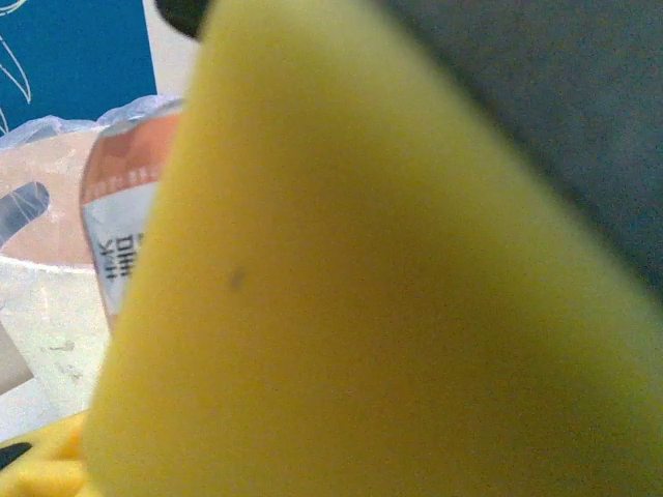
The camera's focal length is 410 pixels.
From the look of it, the point at column 89, row 91 is 43 cm from the camera.
The camera sees the point at column 13, row 363 at a depth of 46 cm.
Of the point at column 40, row 153 and the orange bottle seen at column 117, row 198, the more remote from the camera is the point at column 40, row 153.
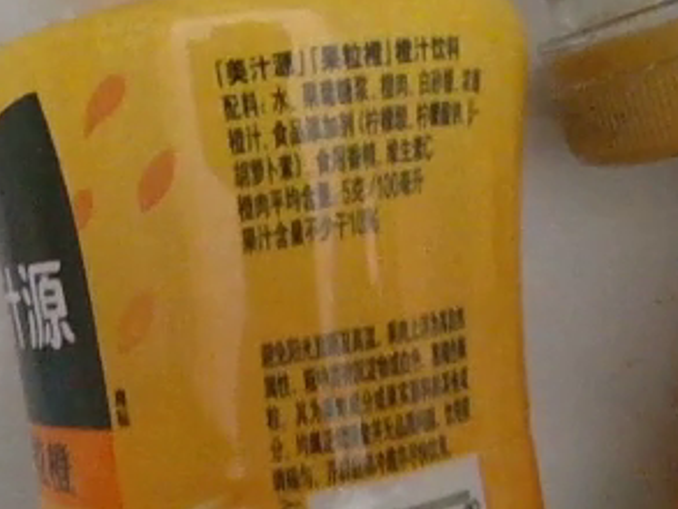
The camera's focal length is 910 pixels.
From the look of it, the orange bottle seen at column 274, row 419 is 8 cm from the camera.
The camera sees the point at column 669, row 311 at a depth of 16 cm.
Of the point at column 593, row 359 and the point at column 79, row 348, the more remote from the camera is the point at column 593, row 359.
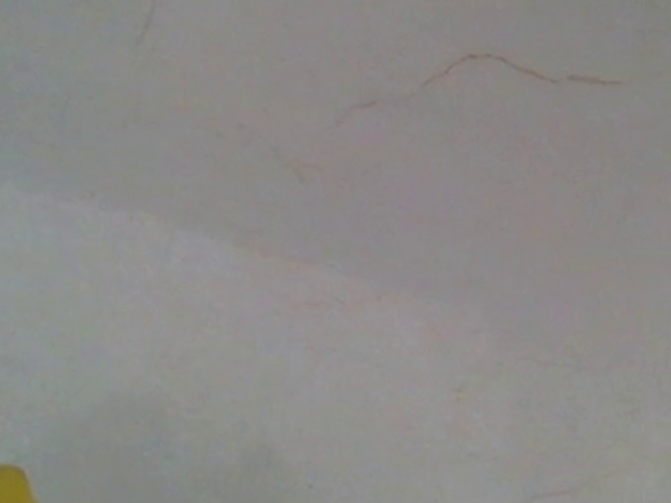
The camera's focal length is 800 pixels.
From the look of it, the matte white counter seen at column 277, row 128 is 28 cm from the camera.
The camera sees the point at column 170, row 473 at a depth of 25 cm.
